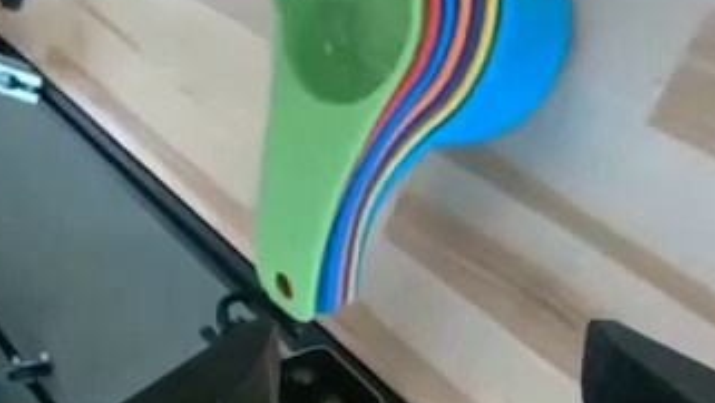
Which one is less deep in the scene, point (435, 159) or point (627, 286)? Point (627, 286)
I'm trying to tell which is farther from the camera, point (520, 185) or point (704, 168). Point (520, 185)
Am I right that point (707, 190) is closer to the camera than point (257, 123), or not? Yes
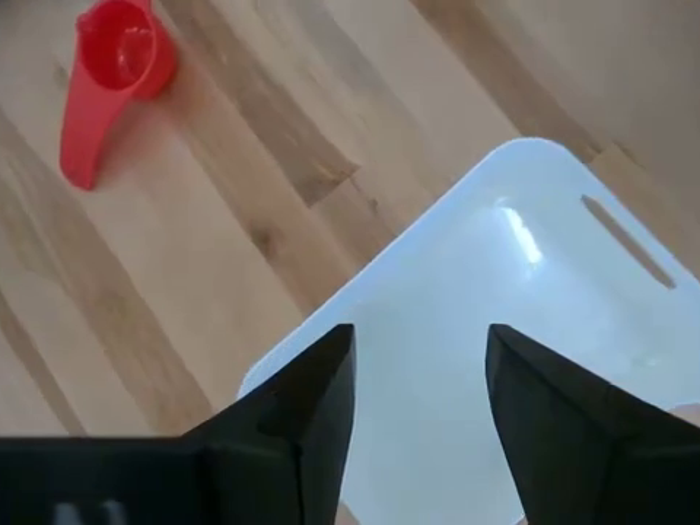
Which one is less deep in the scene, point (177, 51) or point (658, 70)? Point (658, 70)
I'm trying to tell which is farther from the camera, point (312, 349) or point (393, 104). Point (393, 104)
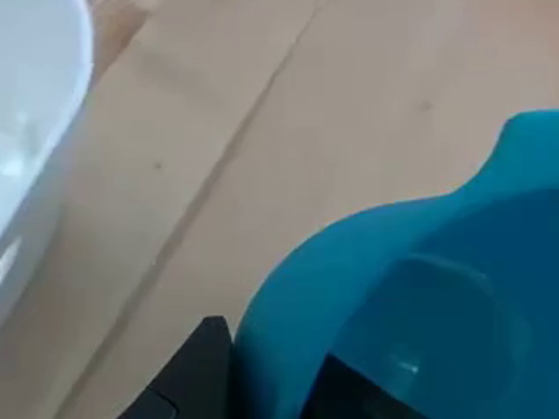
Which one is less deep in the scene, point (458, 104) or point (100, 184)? Point (100, 184)
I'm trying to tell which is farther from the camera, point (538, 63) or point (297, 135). Point (538, 63)
